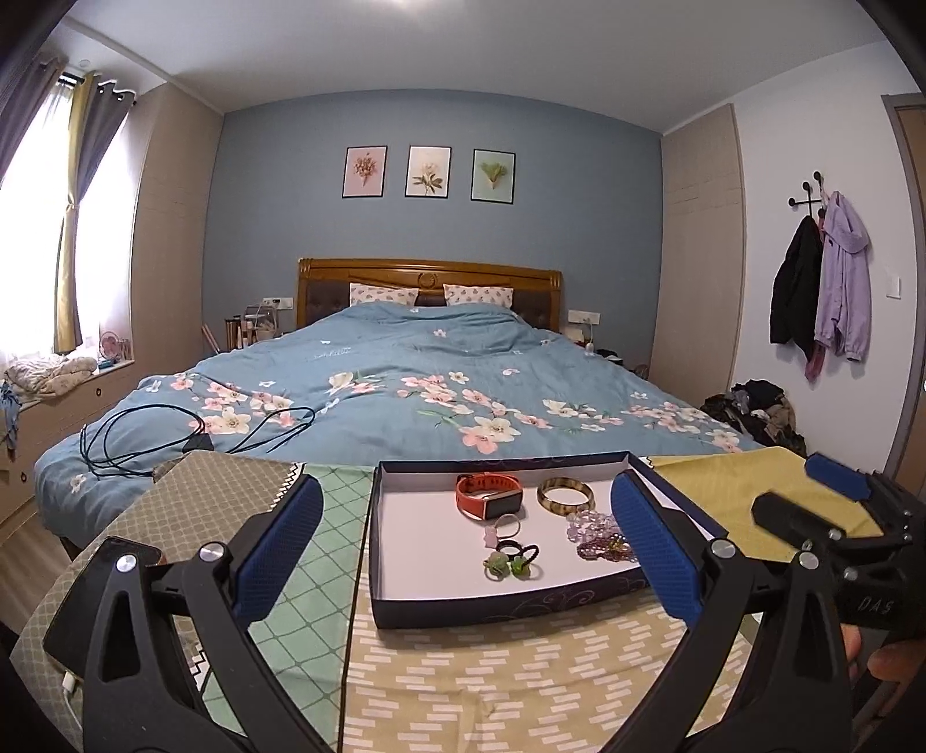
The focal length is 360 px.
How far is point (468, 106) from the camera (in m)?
2.080
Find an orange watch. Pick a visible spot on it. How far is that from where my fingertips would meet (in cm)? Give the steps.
Where the fingertips would meet: pixel (465, 467), depth ≈ 13.1 cm
Orange watch: pixel (499, 505), depth ≈ 31.4 cm
Forward = object depth - fingertip depth = 31.4 - 13.1 = 18.3 cm
Right of the fingertips ≈ 3.1 cm
Down from the fingertips ≈ 8.7 cm
Distance = √(forward² + right² + down²) = √(18.3² + 3.1² + 8.7²) = 20.5 cm
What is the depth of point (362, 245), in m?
2.275
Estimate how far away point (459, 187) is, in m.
2.230
